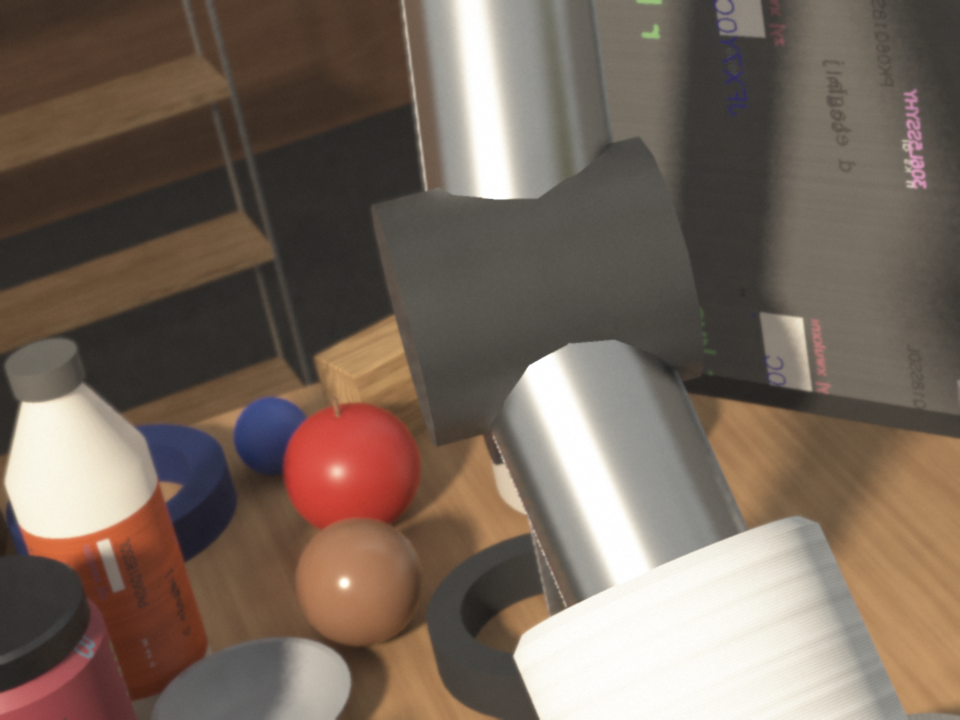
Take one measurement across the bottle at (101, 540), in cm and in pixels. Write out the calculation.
Real size: about 16.8 cm
Opposite edges: (35, 342), (155, 703)
Size in pixels = sqrt((155 - 35)^2 + (703 - 342)^2) = 380 px
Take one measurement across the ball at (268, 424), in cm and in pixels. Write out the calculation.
Real size: about 3.8 cm
Opposite edges: (251, 468), (280, 398)
Size in pixels = sqrt((280 - 251)^2 + (468 - 398)^2) = 76 px
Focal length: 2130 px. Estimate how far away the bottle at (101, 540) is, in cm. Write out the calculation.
Depth = focal length * real size / size in pixels = 2130 * 16.8 / 380 = 94.2 cm
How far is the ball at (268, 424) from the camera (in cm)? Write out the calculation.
Depth = focal length * real size / size in pixels = 2130 * 3.8 / 76 = 106.5 cm
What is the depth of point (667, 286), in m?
0.453
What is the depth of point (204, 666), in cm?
92.4
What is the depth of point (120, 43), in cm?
373.0
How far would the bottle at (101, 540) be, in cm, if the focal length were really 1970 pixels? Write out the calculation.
Depth = focal length * real size / size in pixels = 1970 * 16.8 / 380 = 87.1 cm
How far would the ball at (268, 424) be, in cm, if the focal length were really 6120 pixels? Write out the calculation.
Depth = focal length * real size / size in pixels = 6120 * 3.8 / 76 = 306.0 cm
